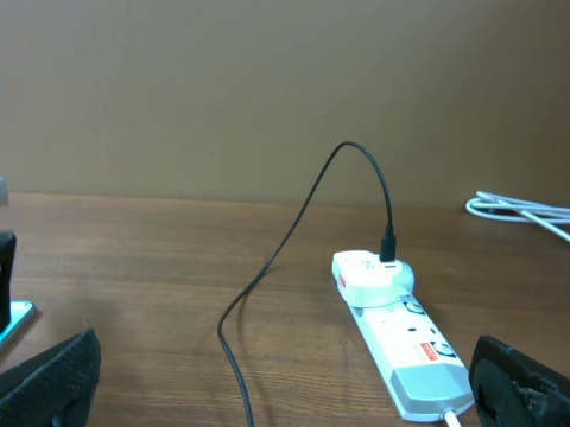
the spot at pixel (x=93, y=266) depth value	456 mm
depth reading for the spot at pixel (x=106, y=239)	516 mm
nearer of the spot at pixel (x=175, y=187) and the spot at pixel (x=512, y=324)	the spot at pixel (x=512, y=324)
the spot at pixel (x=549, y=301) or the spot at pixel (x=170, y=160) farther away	the spot at pixel (x=170, y=160)
